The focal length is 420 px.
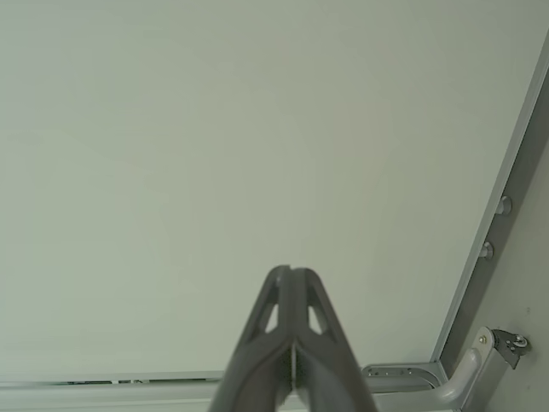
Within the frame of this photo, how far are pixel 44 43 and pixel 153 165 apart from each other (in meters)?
0.201

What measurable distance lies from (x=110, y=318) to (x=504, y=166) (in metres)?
0.726

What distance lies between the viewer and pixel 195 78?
1.896ft

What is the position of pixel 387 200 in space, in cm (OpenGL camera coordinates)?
(18.4, 0.7, -68.2)

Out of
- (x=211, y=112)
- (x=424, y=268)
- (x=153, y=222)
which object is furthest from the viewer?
(x=424, y=268)

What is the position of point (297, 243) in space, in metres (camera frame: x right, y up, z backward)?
(0.040, -0.065, -0.714)

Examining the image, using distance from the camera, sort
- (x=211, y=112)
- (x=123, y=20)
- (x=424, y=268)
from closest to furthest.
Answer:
(x=123, y=20) < (x=211, y=112) < (x=424, y=268)

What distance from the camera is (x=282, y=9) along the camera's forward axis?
0.545 meters

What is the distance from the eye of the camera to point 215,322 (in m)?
0.785

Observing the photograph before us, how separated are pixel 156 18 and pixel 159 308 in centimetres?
47.7

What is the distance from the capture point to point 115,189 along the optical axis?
64.2 centimetres

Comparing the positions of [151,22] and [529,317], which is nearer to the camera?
[151,22]

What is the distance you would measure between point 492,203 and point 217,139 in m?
0.462

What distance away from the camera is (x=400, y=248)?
28.74 inches

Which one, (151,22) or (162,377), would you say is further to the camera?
(162,377)

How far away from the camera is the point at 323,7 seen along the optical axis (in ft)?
1.786

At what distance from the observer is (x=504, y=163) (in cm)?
66.2

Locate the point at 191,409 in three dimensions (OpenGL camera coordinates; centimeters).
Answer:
(-15.4, -37.8, -74.7)

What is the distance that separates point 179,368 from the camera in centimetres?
83.4

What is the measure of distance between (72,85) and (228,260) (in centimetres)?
35.2

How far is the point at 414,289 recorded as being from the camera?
77.7cm

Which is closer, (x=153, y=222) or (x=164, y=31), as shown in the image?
(x=164, y=31)

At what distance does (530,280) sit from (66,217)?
76.1cm
